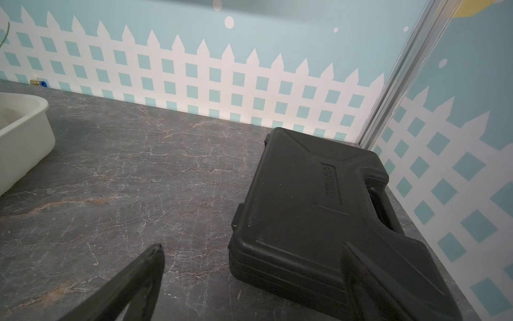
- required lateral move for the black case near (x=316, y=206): right
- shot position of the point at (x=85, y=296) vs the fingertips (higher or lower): lower
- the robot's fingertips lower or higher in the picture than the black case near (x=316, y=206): lower
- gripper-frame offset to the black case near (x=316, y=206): right: 0.068 m, down: 0.045 m and forward: 0.090 m
